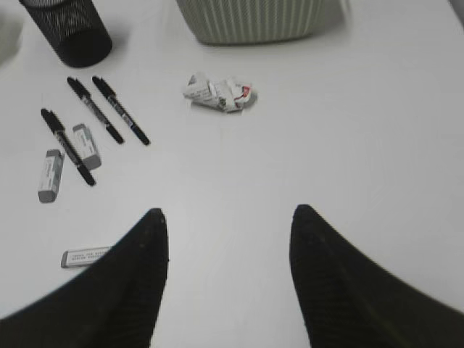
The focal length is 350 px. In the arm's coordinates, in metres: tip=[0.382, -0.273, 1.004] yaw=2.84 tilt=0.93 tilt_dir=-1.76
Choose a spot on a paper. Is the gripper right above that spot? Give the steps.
Paper: at (217, 93)
Spot straight below the gripper: (262, 306)
Offset right in the image ≈ -0.038 m
Offset up in the image ≈ 0.229 m
Image right, in the arm's axes = (cos(yaw), sin(yaw)) = (cos(2.84), sin(2.84)) = (-0.955, 0.297)
Image up, in the arm's axes = (-sin(yaw), cos(yaw)) = (-0.297, -0.955)
Move = offset right * image right + offset up * image up = -0.038 * (-0.955, 0.297) + 0.229 * (-0.297, -0.955) = (-0.032, -0.230) m
Goal = tip + move = (0.382, -0.273) + (-0.032, -0.230) = (0.350, -0.503) m
Length of the move = sqrt((-0.032)^2 + (-0.230)^2) = 0.232 m
Lined up (within 0.02 m)? 0.232 >= 0.02, so no
